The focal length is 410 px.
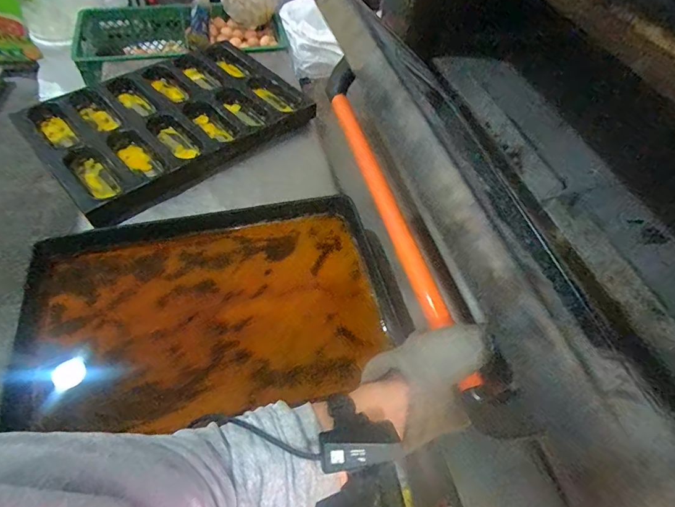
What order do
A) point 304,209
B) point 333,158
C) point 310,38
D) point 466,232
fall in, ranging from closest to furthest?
point 466,232 < point 304,209 < point 333,158 < point 310,38

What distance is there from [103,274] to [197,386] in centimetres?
28.8

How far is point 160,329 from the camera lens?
69.6cm

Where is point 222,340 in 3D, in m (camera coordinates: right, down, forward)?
(-0.201, 0.150, 0.695)

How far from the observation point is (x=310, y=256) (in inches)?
31.80

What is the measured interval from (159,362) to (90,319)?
149 millimetres

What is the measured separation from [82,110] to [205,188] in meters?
0.408

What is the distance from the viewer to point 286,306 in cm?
74.3

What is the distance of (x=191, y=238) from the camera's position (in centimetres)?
80.7

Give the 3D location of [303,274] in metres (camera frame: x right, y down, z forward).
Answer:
(-0.067, 0.041, 0.781)

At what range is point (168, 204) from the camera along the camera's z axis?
0.848 m

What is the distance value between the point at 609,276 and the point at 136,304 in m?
0.754

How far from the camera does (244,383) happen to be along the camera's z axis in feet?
2.126

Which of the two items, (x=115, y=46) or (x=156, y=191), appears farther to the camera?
(x=115, y=46)

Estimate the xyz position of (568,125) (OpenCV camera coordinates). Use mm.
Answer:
(428, -237, 778)

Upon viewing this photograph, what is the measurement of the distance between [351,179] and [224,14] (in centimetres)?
86.2

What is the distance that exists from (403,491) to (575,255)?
75.5 cm

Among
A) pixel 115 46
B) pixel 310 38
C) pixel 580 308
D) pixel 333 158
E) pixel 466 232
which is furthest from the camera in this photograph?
pixel 115 46

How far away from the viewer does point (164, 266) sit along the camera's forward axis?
0.767 m

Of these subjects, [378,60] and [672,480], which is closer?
[672,480]

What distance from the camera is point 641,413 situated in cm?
35.2

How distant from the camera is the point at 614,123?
72.5 centimetres

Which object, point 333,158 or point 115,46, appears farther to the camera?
point 115,46
